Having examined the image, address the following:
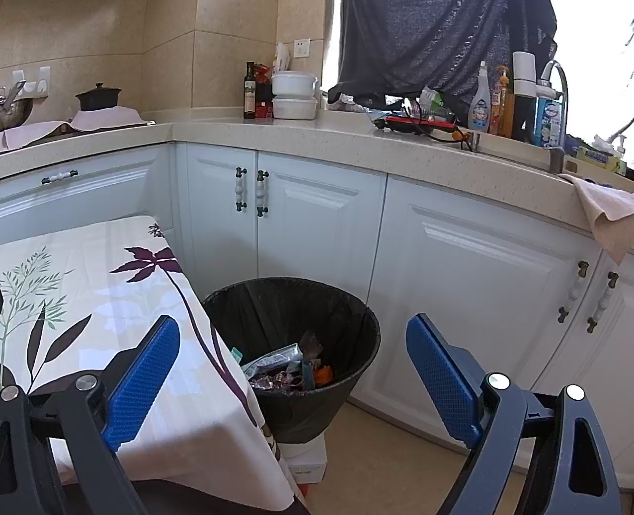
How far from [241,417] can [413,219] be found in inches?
17.89

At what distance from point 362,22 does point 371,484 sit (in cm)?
159.8

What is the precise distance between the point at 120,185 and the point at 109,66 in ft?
2.468

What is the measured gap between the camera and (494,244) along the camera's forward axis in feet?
1.538

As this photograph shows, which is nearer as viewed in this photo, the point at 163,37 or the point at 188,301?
the point at 188,301

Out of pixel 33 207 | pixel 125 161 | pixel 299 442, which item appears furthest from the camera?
pixel 125 161

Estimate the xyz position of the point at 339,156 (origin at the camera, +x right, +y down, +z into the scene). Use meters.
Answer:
(0.044, -0.193, 0.566)

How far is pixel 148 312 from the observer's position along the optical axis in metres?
0.312

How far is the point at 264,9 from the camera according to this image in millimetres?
1014

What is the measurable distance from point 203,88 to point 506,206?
1.063 m

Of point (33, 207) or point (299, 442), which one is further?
point (33, 207)

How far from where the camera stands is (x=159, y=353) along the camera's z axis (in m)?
0.094

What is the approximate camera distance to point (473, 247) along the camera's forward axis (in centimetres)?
49.7

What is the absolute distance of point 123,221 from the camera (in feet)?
1.780

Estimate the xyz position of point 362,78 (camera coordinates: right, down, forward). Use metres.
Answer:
(0.195, -0.710, 1.072)

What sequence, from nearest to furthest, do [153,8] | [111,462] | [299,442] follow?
[111,462], [299,442], [153,8]

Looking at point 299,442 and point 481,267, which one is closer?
point 299,442

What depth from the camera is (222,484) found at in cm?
21.4

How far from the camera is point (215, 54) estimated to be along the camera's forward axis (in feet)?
3.083

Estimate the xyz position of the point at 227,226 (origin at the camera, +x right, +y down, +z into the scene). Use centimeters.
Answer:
(-26.4, -9.0, 87.7)

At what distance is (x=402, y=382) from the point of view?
702mm

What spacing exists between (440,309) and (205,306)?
17.22 inches

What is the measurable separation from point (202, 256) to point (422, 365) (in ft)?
3.318
